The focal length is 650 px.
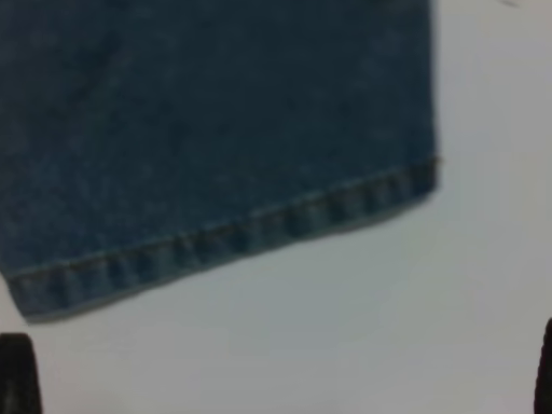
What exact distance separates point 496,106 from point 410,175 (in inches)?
2.03

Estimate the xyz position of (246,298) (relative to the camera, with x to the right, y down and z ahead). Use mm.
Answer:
(-13, 39, 276)

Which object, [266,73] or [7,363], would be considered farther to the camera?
[266,73]

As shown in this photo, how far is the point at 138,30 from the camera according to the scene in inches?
9.69

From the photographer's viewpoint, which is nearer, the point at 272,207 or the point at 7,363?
the point at 7,363

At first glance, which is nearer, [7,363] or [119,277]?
[7,363]

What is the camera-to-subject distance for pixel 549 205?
313 mm

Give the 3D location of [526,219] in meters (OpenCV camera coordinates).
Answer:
(0.118, 0.006, 0.311)

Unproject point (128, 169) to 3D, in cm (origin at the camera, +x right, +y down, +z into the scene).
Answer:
(-5.7, -1.5, 25.3)

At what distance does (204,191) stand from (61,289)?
6.7cm

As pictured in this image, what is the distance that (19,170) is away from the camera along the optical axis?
0.24 m

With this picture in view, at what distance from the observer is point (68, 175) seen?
247 millimetres

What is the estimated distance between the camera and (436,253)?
299mm

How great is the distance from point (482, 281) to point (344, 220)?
0.08m

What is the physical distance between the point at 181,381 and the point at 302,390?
0.180ft

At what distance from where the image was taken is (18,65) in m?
0.24

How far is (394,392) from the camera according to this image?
304mm

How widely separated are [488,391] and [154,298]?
0.17 m

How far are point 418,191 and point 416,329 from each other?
0.06 metres

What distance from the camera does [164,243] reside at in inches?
10.26

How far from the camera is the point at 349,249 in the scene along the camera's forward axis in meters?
0.29

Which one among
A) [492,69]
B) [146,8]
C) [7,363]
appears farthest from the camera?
[492,69]

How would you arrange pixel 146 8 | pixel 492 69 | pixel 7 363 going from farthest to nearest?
pixel 492 69 → pixel 146 8 → pixel 7 363
